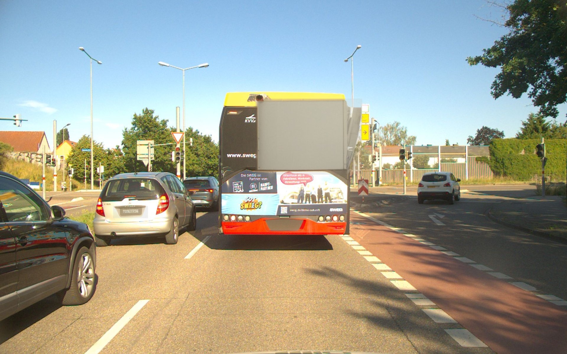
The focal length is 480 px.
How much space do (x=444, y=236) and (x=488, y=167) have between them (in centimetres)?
5922

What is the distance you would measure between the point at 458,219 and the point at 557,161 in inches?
2284

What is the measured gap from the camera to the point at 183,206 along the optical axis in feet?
37.7

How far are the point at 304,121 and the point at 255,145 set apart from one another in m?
1.02

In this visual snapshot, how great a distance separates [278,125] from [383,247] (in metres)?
3.44

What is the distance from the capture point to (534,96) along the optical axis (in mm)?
14469

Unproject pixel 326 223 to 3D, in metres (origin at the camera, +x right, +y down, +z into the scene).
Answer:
(0.73, 0.91, 9.15)

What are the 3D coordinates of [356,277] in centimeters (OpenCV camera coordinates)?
(104, 150, 729)

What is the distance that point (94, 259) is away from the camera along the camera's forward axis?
6.08 meters

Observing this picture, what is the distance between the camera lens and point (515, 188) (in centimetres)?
3828

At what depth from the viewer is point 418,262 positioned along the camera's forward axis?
8.50 m

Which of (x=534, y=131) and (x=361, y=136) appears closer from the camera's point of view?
(x=361, y=136)

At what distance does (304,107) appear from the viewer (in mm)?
9004

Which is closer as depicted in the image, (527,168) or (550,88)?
(550,88)

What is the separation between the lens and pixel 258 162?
29.5ft

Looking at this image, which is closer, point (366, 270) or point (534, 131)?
point (366, 270)

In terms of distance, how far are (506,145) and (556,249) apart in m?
61.1

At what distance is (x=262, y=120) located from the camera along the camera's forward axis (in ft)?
29.6

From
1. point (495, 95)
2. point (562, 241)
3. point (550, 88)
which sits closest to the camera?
point (562, 241)

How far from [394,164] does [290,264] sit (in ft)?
194

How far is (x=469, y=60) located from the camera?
1453cm

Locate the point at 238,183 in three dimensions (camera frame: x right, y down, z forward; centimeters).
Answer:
(-93, 16, 905)

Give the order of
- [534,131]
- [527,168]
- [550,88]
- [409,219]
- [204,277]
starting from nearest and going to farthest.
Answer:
[204,277] → [550,88] → [409,219] → [527,168] → [534,131]
